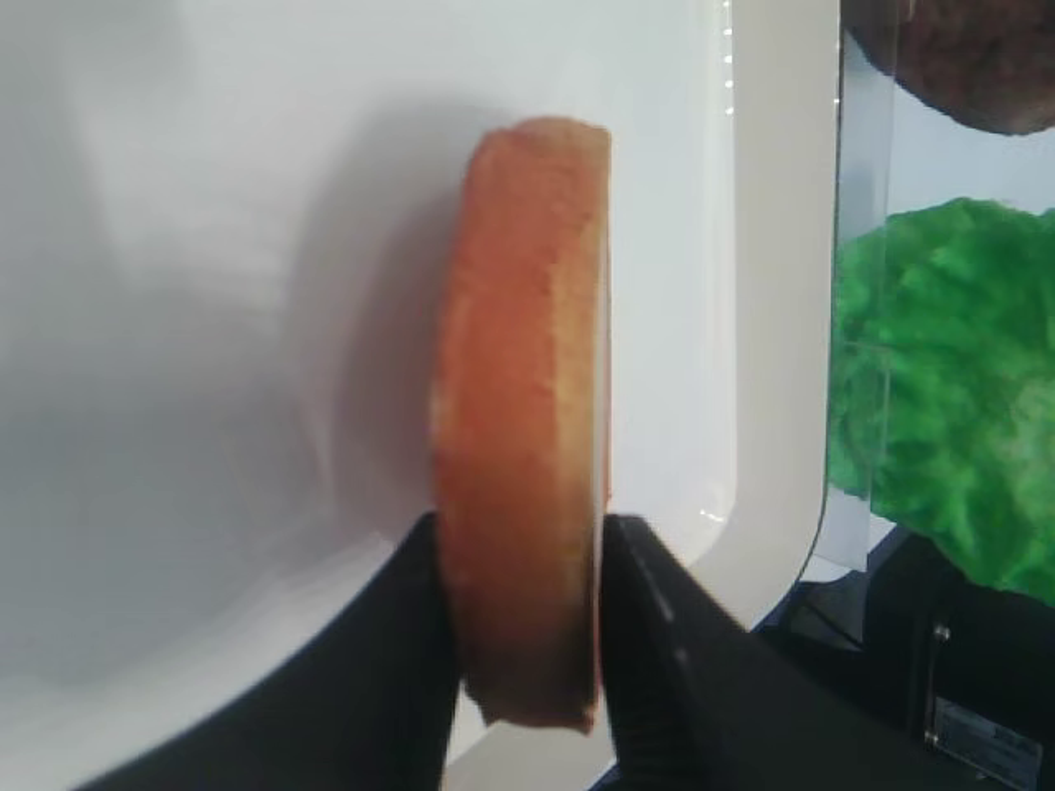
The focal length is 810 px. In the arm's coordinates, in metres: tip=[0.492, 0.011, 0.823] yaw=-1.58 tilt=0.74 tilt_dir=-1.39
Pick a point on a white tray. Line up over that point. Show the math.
White tray: at (228, 188)
Spot straight below the gripper: (372, 462)
Gap right in the picture: about -0.024 m
Gap up in the picture: about 0.052 m
Picture right, in the arm's axes = (cos(yaw), sin(yaw)) = (cos(-1.58), sin(-1.58)) = (-0.009, -1.000)
Picture up, in the arm's axes = (-sin(yaw), cos(yaw)) = (1.000, -0.009)
Move = gap right * picture right + gap up * picture up = -0.024 * (-0.009, -1.000) + 0.052 * (1.000, -0.009) = (0.052, 0.024) m
Goal = tip + move = (0.492, 0.011) + (0.052, 0.024) = (0.544, 0.035) m
Length of the move = sqrt(0.052^2 + 0.024^2) = 0.057 m
Lined up before the move (within 0.02 m)? 0.057 >= 0.02, so no
